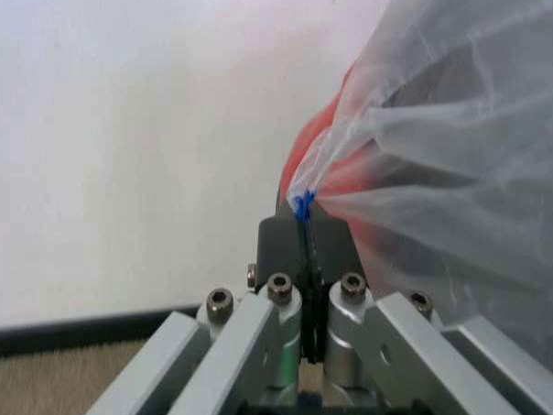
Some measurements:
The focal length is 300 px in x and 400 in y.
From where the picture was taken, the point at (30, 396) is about 47.4 cm away.
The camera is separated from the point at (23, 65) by 35.2 cm.
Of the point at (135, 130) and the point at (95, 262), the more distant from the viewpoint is the point at (95, 262).
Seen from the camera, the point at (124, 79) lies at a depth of 37.7 cm.
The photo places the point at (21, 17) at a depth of 33.4 cm.
